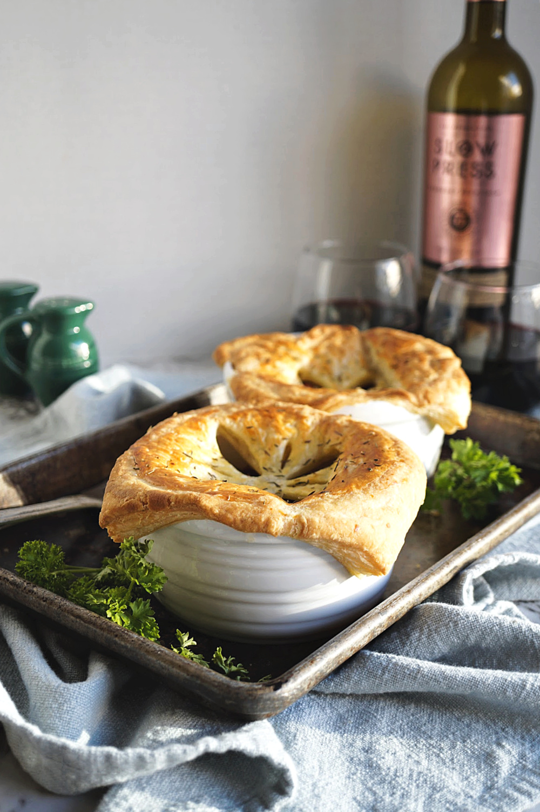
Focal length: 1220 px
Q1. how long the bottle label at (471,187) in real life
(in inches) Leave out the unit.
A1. 4.3

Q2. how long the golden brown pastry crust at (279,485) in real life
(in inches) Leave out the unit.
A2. 5.9

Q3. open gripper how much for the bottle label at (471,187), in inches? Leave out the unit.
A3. 2.7

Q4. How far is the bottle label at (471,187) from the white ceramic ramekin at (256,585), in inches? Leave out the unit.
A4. 18.3

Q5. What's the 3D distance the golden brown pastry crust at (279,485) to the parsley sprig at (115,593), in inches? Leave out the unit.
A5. 4.1

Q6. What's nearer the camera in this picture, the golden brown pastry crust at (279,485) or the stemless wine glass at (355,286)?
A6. golden brown pastry crust

